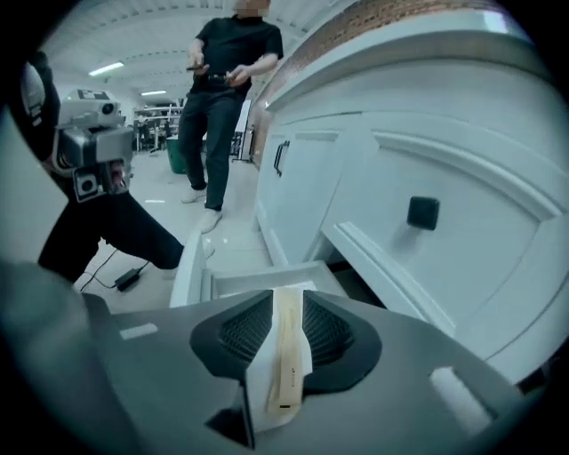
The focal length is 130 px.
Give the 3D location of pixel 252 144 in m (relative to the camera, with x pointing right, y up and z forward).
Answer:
(-0.878, 2.158, 3.199)

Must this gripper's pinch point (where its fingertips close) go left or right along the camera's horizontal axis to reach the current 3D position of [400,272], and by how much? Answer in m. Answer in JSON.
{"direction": "right", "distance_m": 0.132}

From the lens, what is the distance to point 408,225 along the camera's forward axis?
11.2cm

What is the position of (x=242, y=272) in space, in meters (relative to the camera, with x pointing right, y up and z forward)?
(-0.072, -0.078, 0.209)

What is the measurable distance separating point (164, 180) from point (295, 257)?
1.710m

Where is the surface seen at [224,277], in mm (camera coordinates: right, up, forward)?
(-98, -83, 195)

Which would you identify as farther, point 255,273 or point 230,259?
point 230,259

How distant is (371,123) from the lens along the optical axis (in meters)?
0.141

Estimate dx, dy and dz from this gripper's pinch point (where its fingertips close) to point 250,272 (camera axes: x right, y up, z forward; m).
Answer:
(-0.053, -0.026, 0.108)

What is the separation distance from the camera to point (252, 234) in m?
0.793

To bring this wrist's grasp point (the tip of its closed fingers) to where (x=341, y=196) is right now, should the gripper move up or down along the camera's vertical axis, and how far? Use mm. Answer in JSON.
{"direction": "up", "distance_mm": 99}

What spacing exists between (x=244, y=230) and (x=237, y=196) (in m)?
0.504

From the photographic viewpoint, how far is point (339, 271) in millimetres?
353

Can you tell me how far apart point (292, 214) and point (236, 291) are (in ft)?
0.780

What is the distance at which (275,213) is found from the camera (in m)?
0.511

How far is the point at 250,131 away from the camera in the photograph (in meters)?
3.040

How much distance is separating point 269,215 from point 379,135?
0.480 meters

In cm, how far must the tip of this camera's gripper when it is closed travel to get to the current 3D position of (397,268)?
13.2

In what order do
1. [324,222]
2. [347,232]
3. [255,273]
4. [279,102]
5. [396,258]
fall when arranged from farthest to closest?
[279,102] > [324,222] > [255,273] > [347,232] > [396,258]

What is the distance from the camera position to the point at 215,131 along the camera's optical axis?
587 mm

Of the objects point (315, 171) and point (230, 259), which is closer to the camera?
point (315, 171)

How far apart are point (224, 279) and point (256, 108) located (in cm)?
427.5

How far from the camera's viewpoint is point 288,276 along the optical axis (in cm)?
25.4

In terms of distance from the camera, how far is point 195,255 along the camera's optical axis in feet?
0.466

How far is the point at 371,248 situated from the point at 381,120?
170mm

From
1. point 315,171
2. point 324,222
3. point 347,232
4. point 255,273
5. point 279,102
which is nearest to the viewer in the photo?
point 347,232

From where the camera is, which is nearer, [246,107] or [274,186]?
[274,186]
